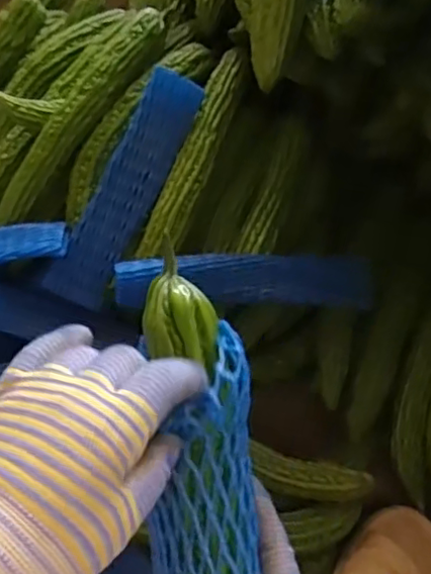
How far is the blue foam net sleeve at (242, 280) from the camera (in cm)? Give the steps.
Opposite edges: (113, 282), (372, 280)
Actual size ≈ 23.9 cm
Apparent size = √((372 - 113)² + (282 - 280)²) = 259 px
Focal length ≈ 620 px
Depth = focal length · actual size / apparent size = 620 · 23.9 / 259 = 57.2 cm
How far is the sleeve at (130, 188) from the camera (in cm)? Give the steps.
Opposite edges: (179, 75), (67, 300)
Actual size ≈ 24.3 cm
Apparent size = √((179 - 67)² + (300 - 75)²) = 251 px
Depth = focal length · actual size / apparent size = 620 · 24.3 / 251 = 60.0 cm
